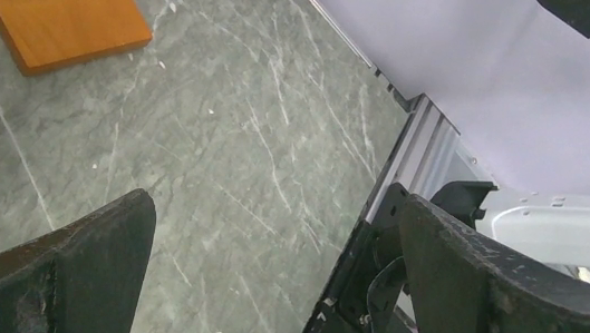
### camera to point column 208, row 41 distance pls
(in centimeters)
Point column 208, row 41 sits about 52.2 centimeters away.

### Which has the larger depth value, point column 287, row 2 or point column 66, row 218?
It's point column 287, row 2.

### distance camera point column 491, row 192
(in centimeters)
It's 47.9 centimeters away.

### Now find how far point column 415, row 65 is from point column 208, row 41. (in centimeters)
It comes to 34.5 centimeters.

